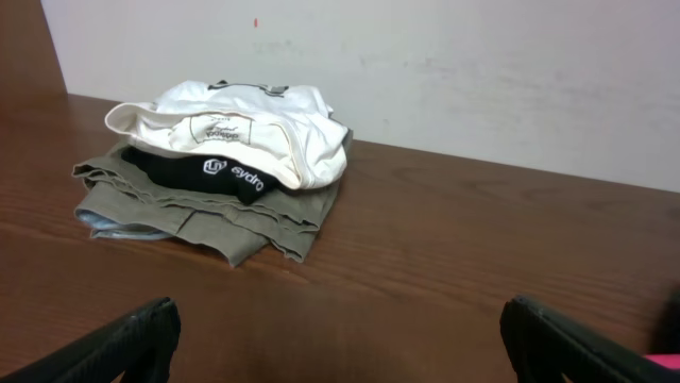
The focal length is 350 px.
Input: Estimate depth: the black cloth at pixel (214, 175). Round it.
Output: About 0.33 m from the camera.
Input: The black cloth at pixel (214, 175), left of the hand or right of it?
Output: Should be left.
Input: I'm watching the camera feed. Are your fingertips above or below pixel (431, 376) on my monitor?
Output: In the shot, the fingertips are above pixel (431, 376).
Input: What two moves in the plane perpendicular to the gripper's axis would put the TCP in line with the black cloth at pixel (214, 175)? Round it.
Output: It's 0.12 m left and 0.06 m down.
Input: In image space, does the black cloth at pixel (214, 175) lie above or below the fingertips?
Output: The black cloth at pixel (214, 175) appears above the fingertips in the picture.
